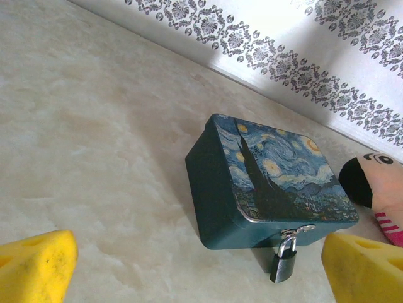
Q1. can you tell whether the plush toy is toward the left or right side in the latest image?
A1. right

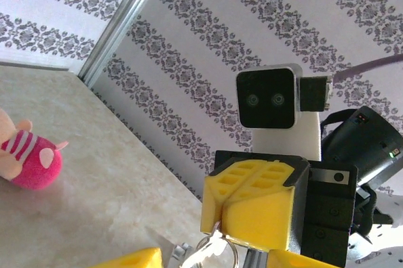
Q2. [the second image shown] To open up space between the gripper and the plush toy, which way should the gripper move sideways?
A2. right

